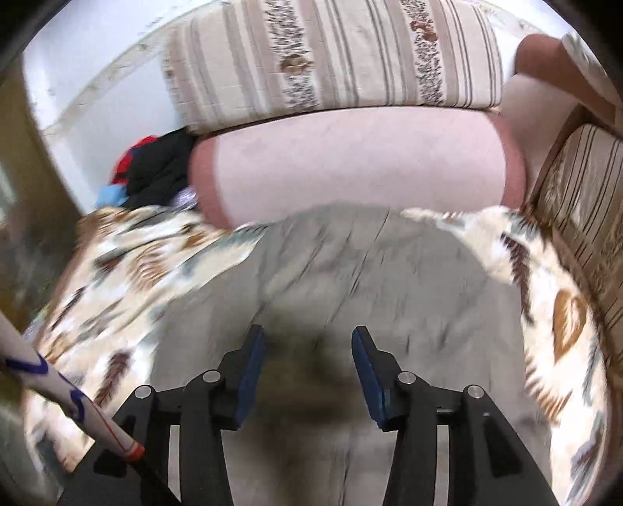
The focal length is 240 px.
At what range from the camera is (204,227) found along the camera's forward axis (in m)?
0.513

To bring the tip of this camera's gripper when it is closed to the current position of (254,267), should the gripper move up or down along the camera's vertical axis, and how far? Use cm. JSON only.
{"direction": "up", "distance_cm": 3.7}

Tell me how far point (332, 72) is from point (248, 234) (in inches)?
14.29

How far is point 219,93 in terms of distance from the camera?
36.1 cm

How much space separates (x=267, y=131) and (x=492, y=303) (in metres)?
0.471

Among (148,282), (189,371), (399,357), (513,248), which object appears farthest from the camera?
(148,282)

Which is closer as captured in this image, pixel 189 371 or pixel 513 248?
pixel 189 371

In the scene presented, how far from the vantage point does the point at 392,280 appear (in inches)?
8.01

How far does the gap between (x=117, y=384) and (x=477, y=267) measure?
0.533m

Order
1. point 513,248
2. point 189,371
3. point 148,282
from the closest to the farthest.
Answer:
point 189,371 < point 513,248 < point 148,282

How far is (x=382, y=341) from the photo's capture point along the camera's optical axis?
171 mm

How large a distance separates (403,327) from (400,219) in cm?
14.2

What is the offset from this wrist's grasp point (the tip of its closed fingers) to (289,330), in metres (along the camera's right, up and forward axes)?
(-0.016, -0.014, 0.062)

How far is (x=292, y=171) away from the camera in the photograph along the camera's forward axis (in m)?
0.428

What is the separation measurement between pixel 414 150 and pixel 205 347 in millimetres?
459

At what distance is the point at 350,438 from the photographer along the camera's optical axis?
141 millimetres

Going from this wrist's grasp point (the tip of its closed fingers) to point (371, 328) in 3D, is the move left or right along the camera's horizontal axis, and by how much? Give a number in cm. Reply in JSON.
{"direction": "right", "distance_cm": 4.9}

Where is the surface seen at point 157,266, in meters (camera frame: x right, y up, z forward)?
(-0.319, 0.004, 0.439)

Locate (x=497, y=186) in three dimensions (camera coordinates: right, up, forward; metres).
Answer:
(0.413, 0.179, 0.374)

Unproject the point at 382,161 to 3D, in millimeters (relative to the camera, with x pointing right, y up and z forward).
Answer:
(140, 200, 399)

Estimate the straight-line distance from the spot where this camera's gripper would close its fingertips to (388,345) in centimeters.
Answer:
7.6

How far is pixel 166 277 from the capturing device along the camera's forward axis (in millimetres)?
391

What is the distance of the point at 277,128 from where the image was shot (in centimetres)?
41.6

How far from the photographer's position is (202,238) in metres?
0.484

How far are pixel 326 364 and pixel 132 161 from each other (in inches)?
32.24

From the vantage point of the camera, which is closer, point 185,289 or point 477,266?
point 477,266

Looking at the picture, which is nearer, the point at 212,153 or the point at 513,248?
the point at 513,248
